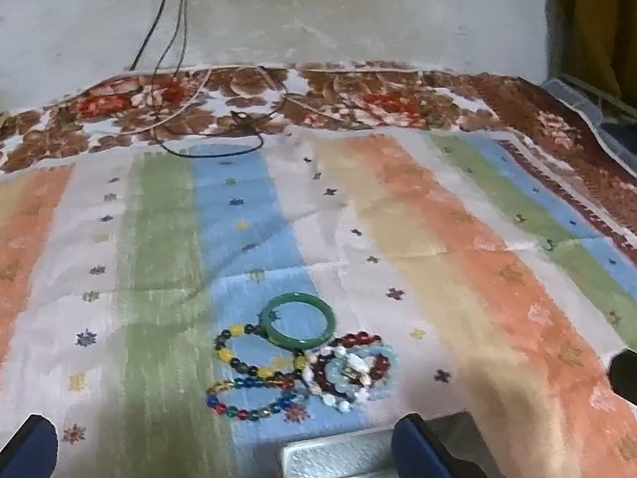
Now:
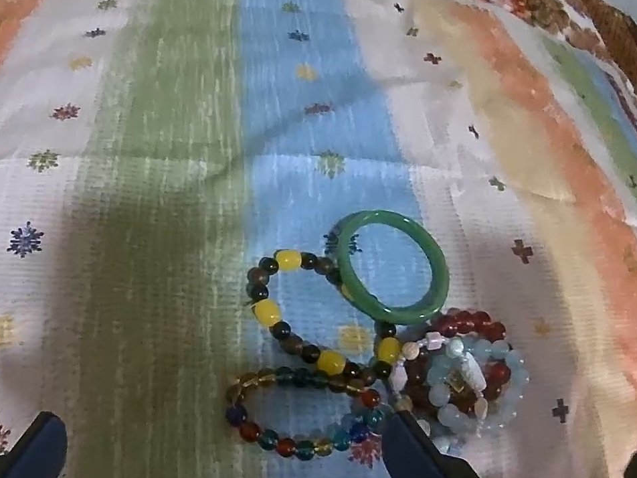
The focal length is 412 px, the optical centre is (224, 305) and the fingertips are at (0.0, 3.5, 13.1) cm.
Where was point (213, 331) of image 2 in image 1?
[197, 368]
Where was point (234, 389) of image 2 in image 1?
[209, 391]
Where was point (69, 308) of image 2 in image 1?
[116, 365]
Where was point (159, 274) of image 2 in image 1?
[164, 345]
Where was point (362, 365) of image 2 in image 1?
[286, 373]
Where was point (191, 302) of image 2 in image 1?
[183, 356]
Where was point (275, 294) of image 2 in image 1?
[230, 346]
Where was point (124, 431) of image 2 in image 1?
[151, 419]
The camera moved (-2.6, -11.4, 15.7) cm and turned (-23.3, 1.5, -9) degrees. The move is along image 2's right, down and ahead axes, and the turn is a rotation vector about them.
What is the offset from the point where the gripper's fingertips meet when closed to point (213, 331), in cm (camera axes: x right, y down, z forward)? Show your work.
Same point in image 1: (197, 368)
Lens distortion: small
Corrected for the turn = (197, 368) rotated by (23.3, -1.5, 9) degrees = (189, 192)
Shift in y = 192 − 331 = -139 px
Pixels from centre = 192 − 305 = -113 px
Depth = (focal length × move down − pixels from centre × move ahead) / shift = (412 × (-11.4) − (-113) × 15.7) / (-139) = (-4696.8 − (-1774.1)) / (-139) = -2922.7 / (-139) = 21.0 cm
Right of the camera = (x − centre x) × depth / focal length = (213 − 224) × 21.0 / 412 = -0.6 cm
Down from the camera = (y − centre y) × depth / focal length = (331 − 305) × 21.0 / 412 = 1.3 cm
From the fingertips = (right, down, depth) − fingertips = (-0.6, 1.3, 21.0) − (0.0, 3.5, 13.1) = (-0.6, -2.2, 7.9) cm
If I closed now, would that point be between the fingertips? no
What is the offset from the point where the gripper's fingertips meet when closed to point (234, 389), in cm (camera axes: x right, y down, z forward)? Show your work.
Same point in image 1: (209, 391)
Lens distortion: small
Corrected for the turn = (209, 391) rotated by (23.3, -1.5, 9) degrees = (198, 217)
Shift in y = 217 − 389 = -172 px
Pixels from centre = 217 − 305 = -88 px
Depth = (focal length × move down − pixels from centre × move ahead) / shift = (412 × (-11.4) − (-88) × 15.7) / (-172) = (-4696.8 − (-1381.6)) / (-172) = -3315.2 / (-172) = 19.3 cm
Right of the camera = (x − centre x) × depth / focal length = (234 − 224) × 19.3 / 412 = 0.5 cm
Down from the camera = (y − centre y) × depth / focal length = (389 − 305) × 19.3 / 412 = 3.9 cm
From the fingertips = (right, down, depth) − fingertips = (0.5, 3.9, 19.3) − (0.0, 3.5, 13.1) = (0.5, 0.4, 6.2) cm
If I closed now, would that point be between the fingertips? no
